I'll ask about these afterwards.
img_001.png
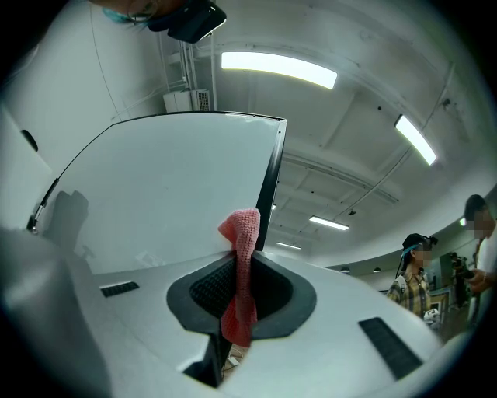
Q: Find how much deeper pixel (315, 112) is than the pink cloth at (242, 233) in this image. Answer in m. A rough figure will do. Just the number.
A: 1.4
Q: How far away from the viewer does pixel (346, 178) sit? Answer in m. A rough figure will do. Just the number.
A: 2.1
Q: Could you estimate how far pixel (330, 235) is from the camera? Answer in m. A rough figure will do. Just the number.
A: 3.9
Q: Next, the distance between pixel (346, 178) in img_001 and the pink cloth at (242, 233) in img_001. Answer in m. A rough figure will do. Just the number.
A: 3.0
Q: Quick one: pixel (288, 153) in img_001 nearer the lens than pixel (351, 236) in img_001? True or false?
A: true
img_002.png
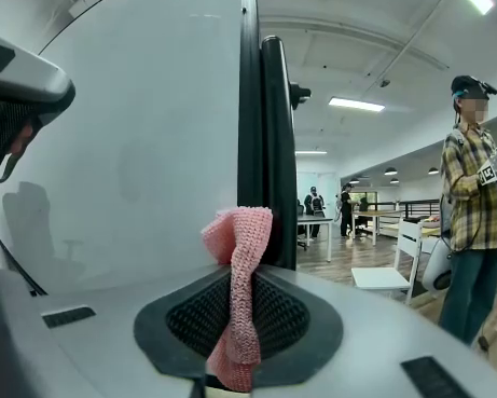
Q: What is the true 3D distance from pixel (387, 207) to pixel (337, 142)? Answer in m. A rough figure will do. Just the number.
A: 2.5
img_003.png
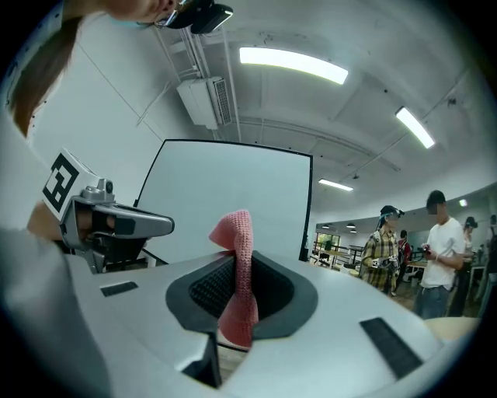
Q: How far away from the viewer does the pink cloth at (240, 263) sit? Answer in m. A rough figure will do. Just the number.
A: 0.1
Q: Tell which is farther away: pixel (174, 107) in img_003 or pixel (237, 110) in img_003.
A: pixel (237, 110) in img_003
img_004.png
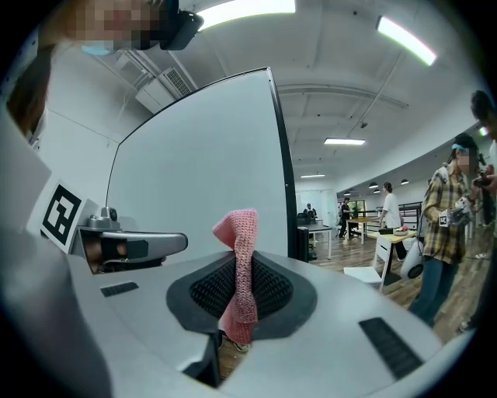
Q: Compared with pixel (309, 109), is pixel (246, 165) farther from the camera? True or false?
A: false
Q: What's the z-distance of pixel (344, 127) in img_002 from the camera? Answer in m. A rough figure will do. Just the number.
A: 4.4
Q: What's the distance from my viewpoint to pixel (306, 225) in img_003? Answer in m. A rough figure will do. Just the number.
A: 0.6
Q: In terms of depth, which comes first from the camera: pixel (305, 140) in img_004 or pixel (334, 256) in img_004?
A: pixel (334, 256) in img_004
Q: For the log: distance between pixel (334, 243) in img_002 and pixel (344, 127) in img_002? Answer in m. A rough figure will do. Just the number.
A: 3.5
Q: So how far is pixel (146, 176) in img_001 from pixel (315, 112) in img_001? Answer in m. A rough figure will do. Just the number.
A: 2.2
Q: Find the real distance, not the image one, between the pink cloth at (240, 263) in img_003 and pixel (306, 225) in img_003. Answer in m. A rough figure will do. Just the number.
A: 0.6
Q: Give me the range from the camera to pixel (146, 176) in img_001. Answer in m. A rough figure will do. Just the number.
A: 0.2
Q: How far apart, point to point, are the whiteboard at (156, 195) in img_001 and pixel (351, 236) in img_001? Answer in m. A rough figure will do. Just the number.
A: 4.9
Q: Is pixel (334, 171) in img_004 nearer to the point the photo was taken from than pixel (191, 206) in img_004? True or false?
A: false
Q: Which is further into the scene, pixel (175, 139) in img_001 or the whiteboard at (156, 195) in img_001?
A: pixel (175, 139) in img_001
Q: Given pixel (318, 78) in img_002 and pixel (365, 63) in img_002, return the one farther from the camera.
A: pixel (318, 78) in img_002
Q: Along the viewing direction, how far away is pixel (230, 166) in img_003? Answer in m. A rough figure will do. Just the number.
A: 0.7
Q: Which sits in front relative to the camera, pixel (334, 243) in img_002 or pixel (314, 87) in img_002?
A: pixel (314, 87) in img_002
